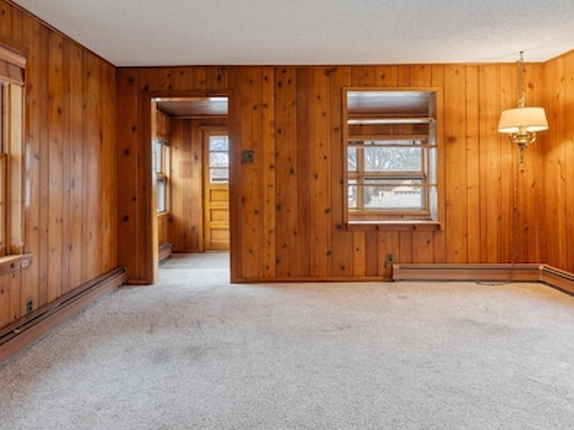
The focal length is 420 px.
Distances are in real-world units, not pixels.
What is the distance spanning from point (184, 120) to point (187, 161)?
0.67 metres

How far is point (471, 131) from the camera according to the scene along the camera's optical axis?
14.8ft

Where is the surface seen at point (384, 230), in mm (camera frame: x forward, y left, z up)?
(4616, -1054, -157)

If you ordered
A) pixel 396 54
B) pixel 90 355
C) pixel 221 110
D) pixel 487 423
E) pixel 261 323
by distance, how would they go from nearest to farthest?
pixel 487 423, pixel 90 355, pixel 261 323, pixel 396 54, pixel 221 110

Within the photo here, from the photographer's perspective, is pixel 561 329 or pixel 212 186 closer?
pixel 561 329

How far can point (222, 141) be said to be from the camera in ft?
22.7

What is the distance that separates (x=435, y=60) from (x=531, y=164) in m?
1.51

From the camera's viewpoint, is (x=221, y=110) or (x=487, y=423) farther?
(x=221, y=110)

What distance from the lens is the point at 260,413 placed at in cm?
211

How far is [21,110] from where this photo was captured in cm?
285

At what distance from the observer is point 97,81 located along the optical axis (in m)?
4.04

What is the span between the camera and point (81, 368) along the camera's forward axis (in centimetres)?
259

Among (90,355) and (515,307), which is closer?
(90,355)

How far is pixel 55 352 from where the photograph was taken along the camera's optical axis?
283cm

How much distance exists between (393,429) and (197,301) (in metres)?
2.37

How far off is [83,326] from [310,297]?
1.94 meters

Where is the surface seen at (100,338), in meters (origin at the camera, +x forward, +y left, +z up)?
(3.07, 1.33, -0.86)

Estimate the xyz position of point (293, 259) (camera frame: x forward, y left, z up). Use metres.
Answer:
(4.62, -0.07, -0.47)

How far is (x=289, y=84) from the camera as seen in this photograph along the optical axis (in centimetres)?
443

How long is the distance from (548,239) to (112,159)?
4.65m

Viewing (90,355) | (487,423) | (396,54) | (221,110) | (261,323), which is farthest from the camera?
(221,110)

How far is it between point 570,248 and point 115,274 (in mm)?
4514

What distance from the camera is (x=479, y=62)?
4365mm
